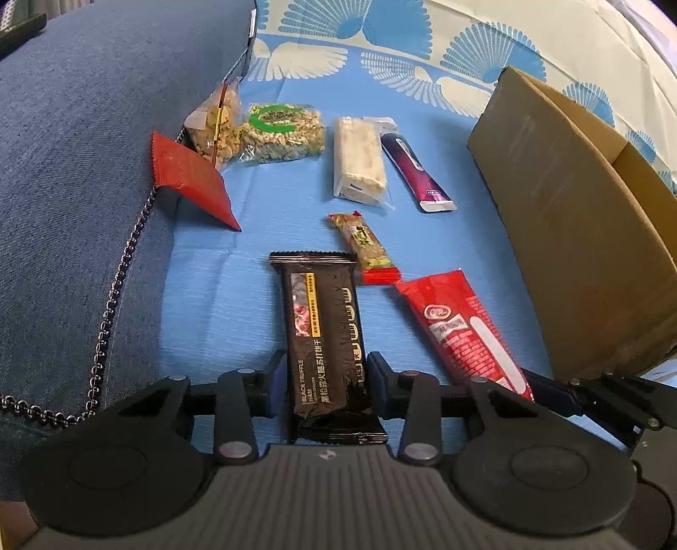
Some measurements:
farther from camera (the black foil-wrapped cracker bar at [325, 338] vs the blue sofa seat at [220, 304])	The blue sofa seat.
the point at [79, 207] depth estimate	10.3 cm.
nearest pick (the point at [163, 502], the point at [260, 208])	The point at [163, 502].
